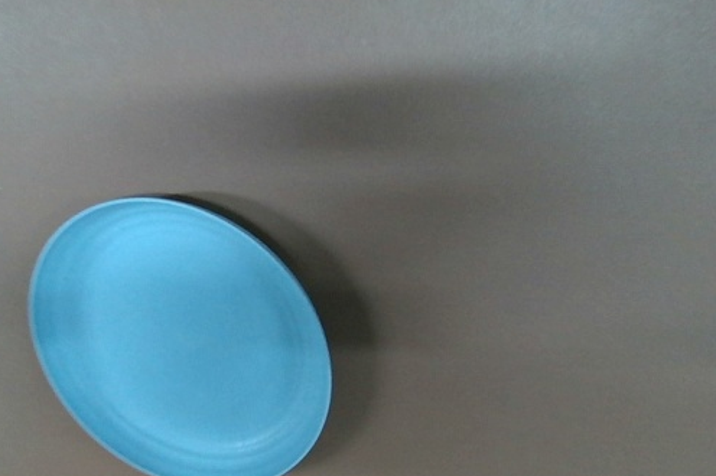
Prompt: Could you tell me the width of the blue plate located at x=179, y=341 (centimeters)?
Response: 20.3 cm

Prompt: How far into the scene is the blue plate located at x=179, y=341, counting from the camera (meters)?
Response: 0.361 m

